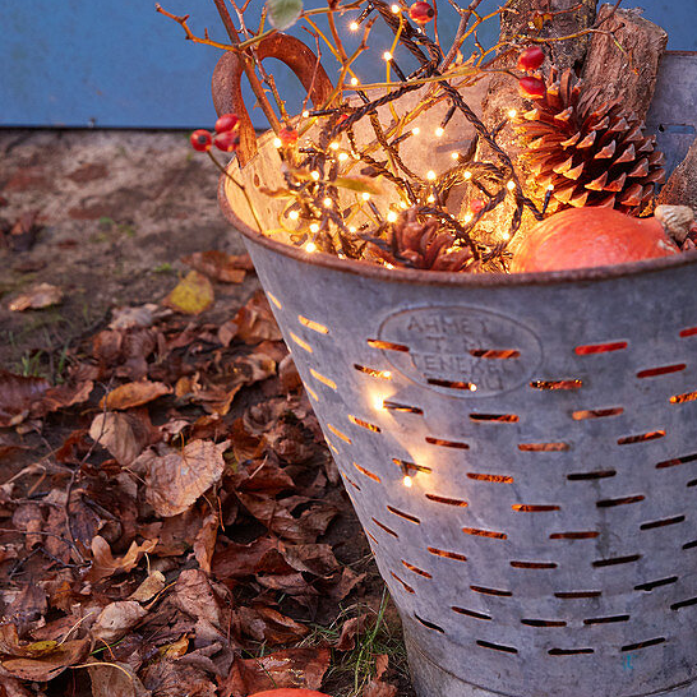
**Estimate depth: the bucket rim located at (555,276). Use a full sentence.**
Measured from the camera, the bucket rim located at (555,276) is 80.9cm away.

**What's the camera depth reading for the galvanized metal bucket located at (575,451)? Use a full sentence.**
The galvanized metal bucket located at (575,451) lies at roughly 87.5cm from the camera.

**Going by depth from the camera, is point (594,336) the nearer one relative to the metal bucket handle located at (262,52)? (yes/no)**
Yes

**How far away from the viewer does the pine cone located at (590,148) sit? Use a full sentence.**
The z-distance from the camera to the pine cone located at (590,148) is 102.2cm.

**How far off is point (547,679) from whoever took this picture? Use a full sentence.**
The distance between the lens and point (547,679) is 100.6cm.

